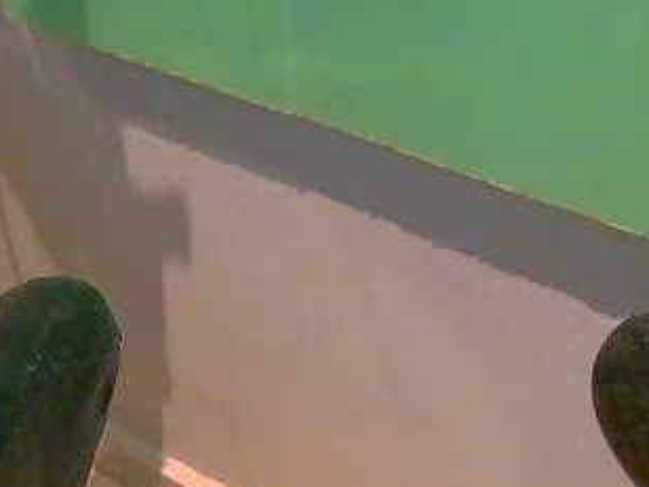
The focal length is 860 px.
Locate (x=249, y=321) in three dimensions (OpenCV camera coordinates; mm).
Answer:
(-50, 51, 553)

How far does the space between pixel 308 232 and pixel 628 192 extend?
18.6 centimetres

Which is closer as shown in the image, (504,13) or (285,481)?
(504,13)

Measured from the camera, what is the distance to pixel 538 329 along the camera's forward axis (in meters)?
0.40

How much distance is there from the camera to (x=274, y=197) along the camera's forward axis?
1.457 ft

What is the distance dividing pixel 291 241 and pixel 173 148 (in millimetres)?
82

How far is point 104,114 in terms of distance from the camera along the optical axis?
477mm

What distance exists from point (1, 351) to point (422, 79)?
0.860 ft

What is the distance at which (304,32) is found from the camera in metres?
0.34

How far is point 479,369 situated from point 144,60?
23.3 cm

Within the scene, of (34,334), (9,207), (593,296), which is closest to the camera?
(34,334)

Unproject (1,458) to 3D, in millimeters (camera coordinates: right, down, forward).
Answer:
(-26, 17, 67)

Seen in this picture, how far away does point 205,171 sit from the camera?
46.2cm

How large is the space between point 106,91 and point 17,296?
38.4 cm

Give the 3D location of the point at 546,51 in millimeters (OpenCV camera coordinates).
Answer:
(74, -64, 289)

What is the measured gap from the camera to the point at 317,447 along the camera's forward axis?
63.8 cm

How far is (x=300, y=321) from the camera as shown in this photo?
51.8 centimetres

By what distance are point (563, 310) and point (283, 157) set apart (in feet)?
0.49

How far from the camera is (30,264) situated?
688 mm

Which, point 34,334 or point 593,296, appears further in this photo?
point 593,296

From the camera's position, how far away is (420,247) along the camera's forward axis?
1.342 feet

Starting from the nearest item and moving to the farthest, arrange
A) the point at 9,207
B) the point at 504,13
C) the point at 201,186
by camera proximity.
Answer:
1. the point at 504,13
2. the point at 201,186
3. the point at 9,207

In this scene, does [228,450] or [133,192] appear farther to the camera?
[228,450]
